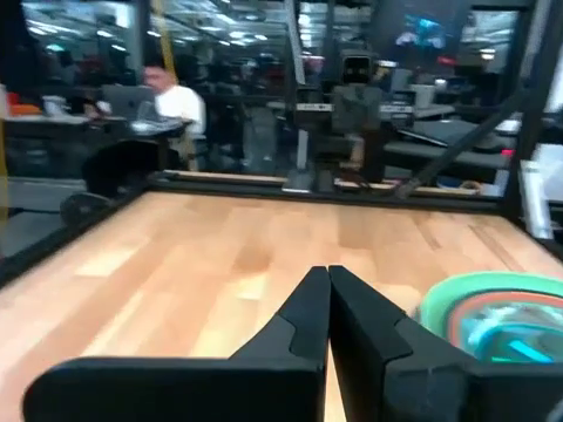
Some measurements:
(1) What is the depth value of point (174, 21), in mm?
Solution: Around 3313 millimeters.
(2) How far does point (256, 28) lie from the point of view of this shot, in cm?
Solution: Depth: 326 centimeters.
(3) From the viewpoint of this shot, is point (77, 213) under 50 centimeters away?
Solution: No.
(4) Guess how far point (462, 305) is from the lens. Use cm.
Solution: Point (462, 305) sits about 35 centimeters away.
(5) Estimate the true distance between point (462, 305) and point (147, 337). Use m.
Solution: Estimated: 0.30 meters.
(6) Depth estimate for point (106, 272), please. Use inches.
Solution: The camera is 19 inches from point (106, 272).
